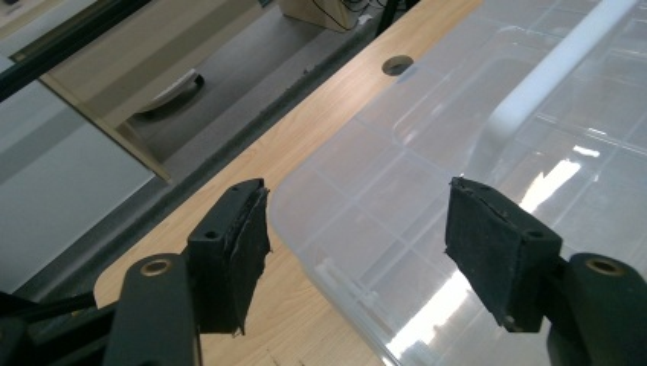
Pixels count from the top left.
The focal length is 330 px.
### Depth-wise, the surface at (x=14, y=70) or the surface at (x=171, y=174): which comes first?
The surface at (x=14, y=70).

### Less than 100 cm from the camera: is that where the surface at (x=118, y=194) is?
Nope.

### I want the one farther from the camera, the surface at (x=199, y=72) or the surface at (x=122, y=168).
The surface at (x=199, y=72).

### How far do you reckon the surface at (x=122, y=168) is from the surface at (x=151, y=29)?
55 cm.

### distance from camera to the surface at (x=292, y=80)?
163 cm.

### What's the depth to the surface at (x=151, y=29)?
119 cm.

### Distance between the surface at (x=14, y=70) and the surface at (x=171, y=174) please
78 cm.

